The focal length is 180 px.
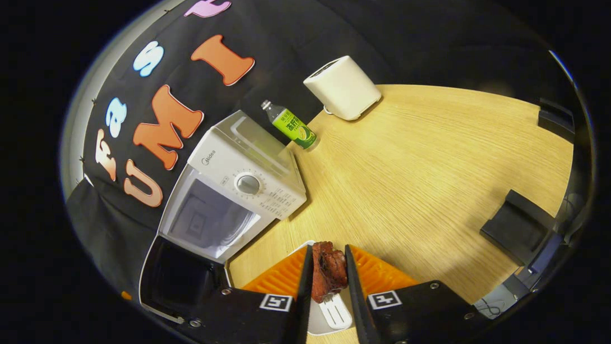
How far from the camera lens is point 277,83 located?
2.263 ft

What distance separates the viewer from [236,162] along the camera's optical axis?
29.1 centimetres

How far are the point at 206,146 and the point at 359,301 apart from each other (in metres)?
0.300

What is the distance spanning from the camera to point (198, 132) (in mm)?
696

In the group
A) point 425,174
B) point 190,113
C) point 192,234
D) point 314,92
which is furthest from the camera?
point 190,113

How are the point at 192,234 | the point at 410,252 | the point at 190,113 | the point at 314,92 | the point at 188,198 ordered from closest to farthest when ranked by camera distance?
the point at 410,252
the point at 188,198
the point at 192,234
the point at 314,92
the point at 190,113

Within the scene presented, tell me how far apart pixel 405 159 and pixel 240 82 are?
2.368 feet

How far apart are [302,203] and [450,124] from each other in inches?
13.19

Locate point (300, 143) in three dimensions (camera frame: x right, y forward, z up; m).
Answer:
(-0.017, 0.526, 0.094)

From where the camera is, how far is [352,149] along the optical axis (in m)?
0.398

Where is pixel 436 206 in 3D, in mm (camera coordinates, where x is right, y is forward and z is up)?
(163, 176, -51)

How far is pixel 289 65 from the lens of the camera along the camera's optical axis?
0.659m

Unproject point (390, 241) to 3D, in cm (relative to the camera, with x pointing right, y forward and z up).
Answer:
(10.7, 19.6, -10.4)

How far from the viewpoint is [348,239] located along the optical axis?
9.72 inches

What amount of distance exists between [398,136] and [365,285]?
31.8cm

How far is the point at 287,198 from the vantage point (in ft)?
1.141

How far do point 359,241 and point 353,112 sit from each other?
35.0cm

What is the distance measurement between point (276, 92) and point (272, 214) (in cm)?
60.9

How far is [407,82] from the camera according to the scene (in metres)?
0.714

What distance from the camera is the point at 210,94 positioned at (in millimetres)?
633

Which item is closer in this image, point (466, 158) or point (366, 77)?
point (466, 158)

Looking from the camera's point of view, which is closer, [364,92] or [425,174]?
[425,174]

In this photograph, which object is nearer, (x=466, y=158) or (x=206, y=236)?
(x=466, y=158)
